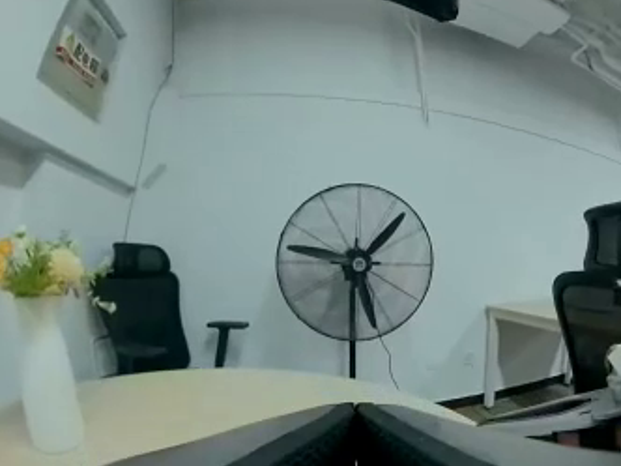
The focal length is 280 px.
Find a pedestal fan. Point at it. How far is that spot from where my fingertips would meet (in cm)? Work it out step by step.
Where the fingertips would meet: pixel (368, 396), depth: about 11.0 cm
Pedestal fan: pixel (354, 253), depth: about 141.7 cm
Forward = object depth - fingertip depth = 141.7 - 11.0 = 130.7 cm
Right of the fingertips: about 1.8 cm
Down from the fingertips: about -12.1 cm
Distance = sqrt(forward^2 + right^2 + down^2) = sqrt(130.7^2 + 1.8^2 + (-12.1)^2) = 131.3 cm
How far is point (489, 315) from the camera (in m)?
1.934
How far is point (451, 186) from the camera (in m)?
1.895
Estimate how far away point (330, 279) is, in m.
1.432
